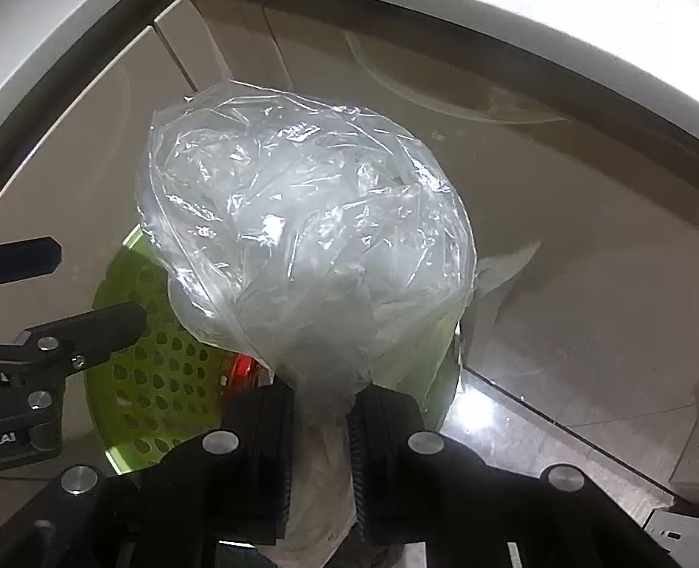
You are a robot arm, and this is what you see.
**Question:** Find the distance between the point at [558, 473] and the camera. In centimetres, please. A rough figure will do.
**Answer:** 7 cm

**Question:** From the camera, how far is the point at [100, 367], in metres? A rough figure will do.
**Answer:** 0.30 m

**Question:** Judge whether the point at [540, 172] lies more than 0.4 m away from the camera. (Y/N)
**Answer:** N

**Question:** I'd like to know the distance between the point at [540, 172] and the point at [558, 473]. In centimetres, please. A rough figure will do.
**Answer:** 21 cm

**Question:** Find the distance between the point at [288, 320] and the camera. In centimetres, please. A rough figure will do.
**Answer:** 10 cm

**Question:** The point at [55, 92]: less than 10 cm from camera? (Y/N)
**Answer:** N

